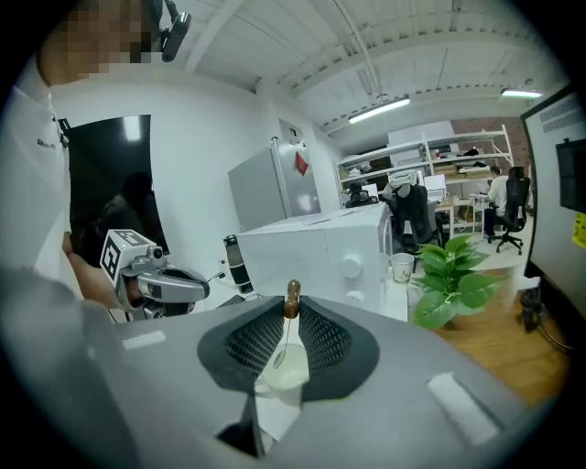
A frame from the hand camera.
**For this image, determine the depth of the surface at (x=249, y=113). In millimetres, please. Digits only.**
1268

**Depth reading at the surface at (x=178, y=241)? In millimetres, please. Digits only.**
802

**Estimate how far from the lens the surface at (x=240, y=212) is. In millimetres, please. Digits only.**
1132

